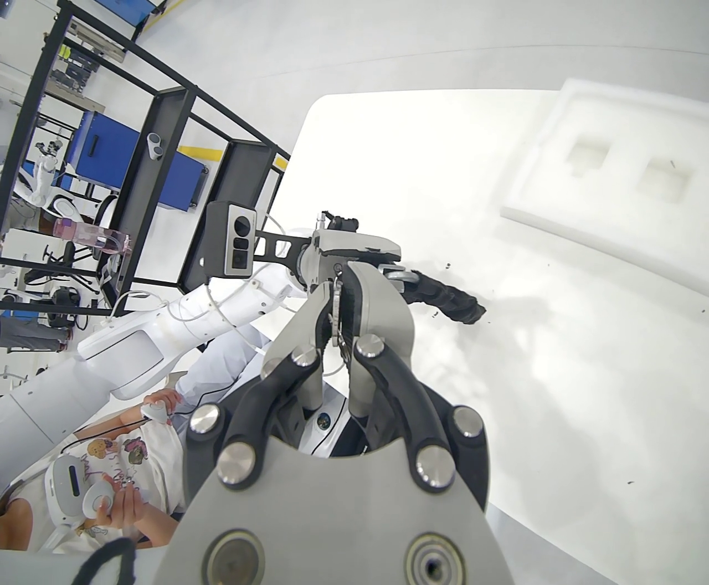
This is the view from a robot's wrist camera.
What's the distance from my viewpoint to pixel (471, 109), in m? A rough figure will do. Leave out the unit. 0.45
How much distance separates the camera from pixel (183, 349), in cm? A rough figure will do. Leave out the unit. 38
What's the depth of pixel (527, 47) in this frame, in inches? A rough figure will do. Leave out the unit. 39
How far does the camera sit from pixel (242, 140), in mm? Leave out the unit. 1235
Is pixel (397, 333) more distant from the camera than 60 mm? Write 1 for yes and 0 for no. 1
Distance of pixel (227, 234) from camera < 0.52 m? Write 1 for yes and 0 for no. 1
